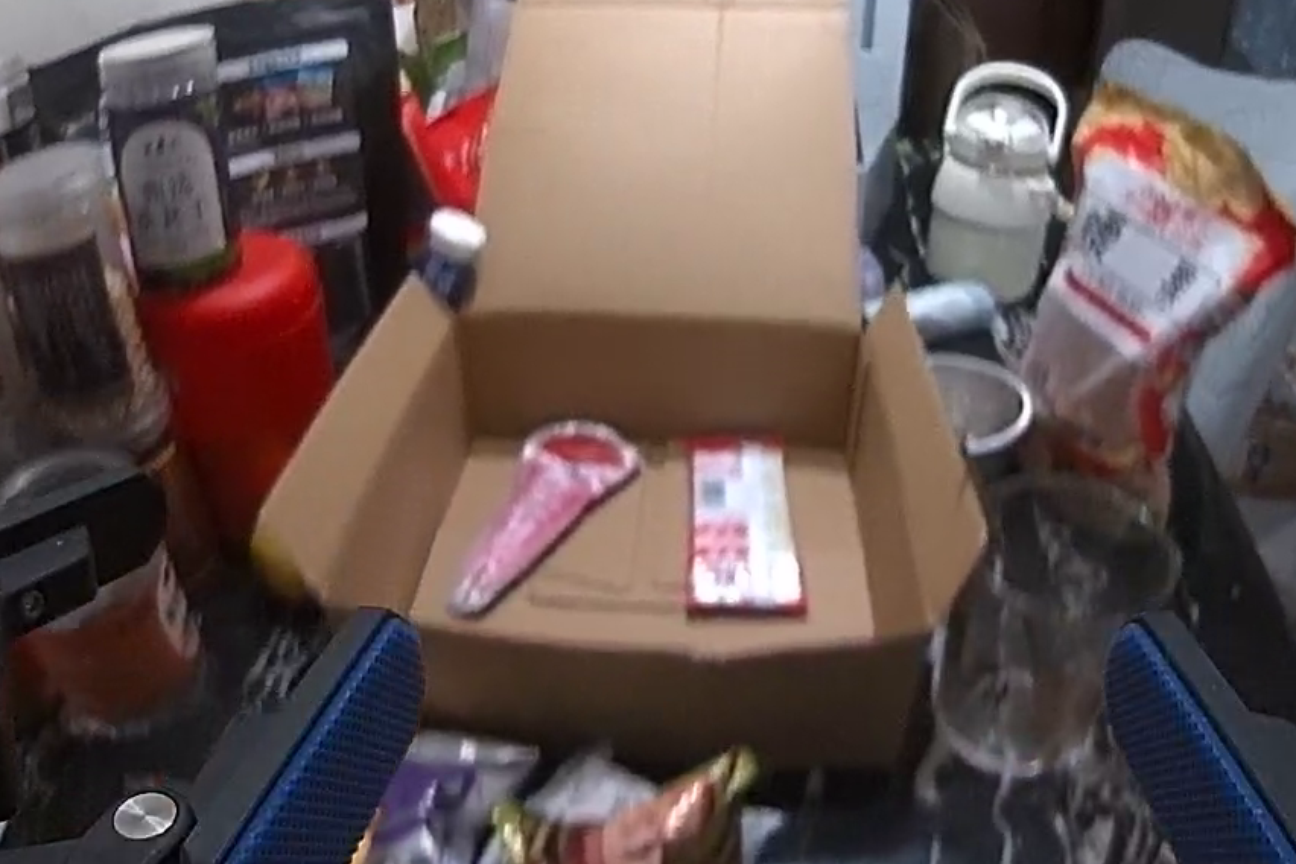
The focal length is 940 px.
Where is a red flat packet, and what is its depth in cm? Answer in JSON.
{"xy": [741, 530], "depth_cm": 48.8}
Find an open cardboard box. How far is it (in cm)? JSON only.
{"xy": [633, 682], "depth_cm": 33.1}
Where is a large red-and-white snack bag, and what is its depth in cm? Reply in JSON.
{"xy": [1150, 254], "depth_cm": 46.9}
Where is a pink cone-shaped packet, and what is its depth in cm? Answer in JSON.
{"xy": [542, 516], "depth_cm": 48.8}
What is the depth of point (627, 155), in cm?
55.9
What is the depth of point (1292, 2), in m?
1.844
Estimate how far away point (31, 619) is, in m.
0.103
